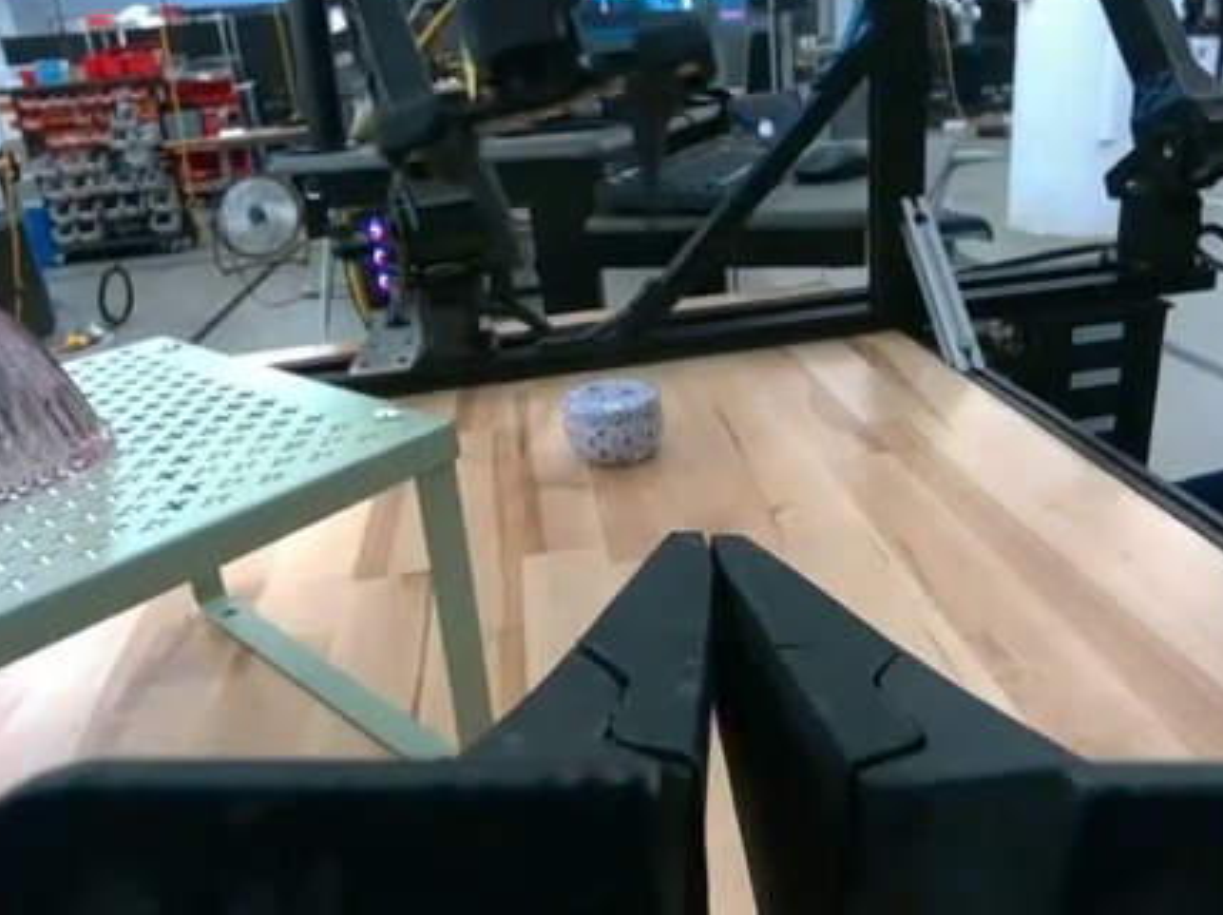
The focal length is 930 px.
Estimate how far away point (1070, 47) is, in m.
3.246
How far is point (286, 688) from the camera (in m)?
0.386
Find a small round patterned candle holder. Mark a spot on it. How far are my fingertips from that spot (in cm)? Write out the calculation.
Where the fingertips would meet: at (709, 572), depth ≈ 11.0 cm
Small round patterned candle holder: at (611, 406), depth ≈ 55.1 cm
Ahead = object depth − fingertip depth = 55.1 − 11.0 = 44.1 cm
Right of the fingertips ≈ -1.7 cm
Down from the fingertips ≈ -2.2 cm
Distance = √(ahead² + right² + down²) = √(44.1² + (-1.7)² + (-2.2)²) = 44.2 cm
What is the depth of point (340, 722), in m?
0.363
